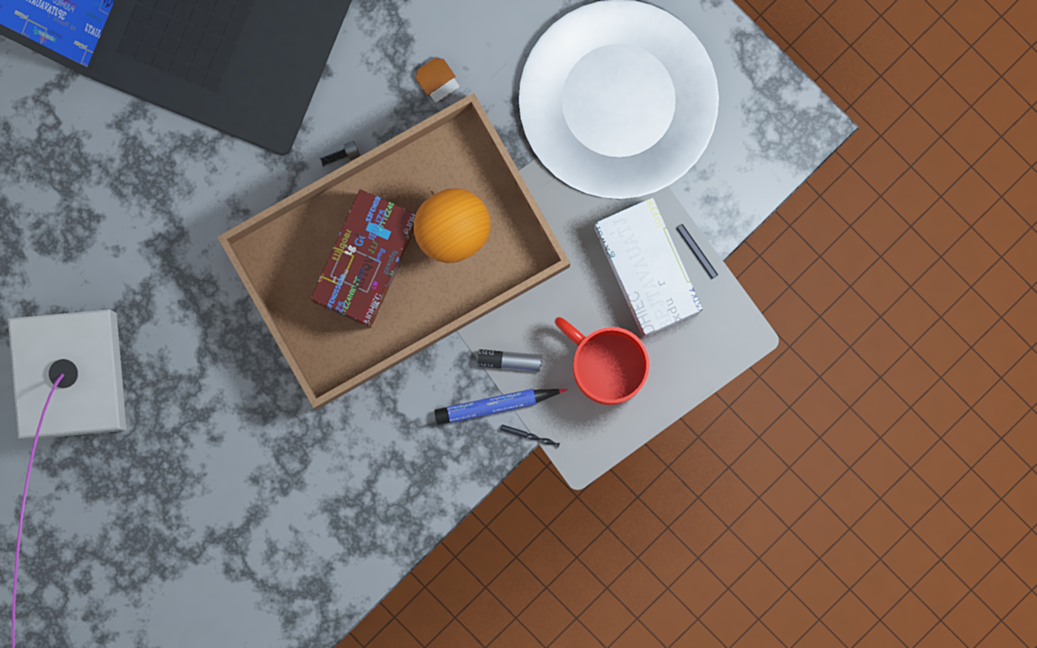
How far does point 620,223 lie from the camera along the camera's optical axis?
419.7 cm

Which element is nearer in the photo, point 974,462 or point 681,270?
point 681,270

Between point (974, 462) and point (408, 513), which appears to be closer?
point (408, 513)

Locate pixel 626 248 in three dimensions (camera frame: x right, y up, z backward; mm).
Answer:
(110, 77, -4195)

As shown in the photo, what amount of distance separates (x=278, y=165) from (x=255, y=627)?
0.478m

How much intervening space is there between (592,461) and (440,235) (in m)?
0.300

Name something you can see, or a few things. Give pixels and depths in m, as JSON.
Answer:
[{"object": "box", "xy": [364, 258], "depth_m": 4.193}]

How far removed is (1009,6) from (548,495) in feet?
2.794

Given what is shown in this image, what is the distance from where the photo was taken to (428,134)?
4.274 m

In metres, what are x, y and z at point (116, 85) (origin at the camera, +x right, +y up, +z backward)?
(-0.416, 0.247, -4.269)

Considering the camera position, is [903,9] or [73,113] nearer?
[73,113]

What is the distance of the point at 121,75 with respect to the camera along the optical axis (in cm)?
427.0

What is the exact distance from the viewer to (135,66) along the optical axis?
4270 millimetres

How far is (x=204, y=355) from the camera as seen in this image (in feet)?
14.002

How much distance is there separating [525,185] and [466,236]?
0.305ft

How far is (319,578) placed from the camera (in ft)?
13.966

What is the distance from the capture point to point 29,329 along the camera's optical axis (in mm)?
4196

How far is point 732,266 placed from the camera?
521.5cm
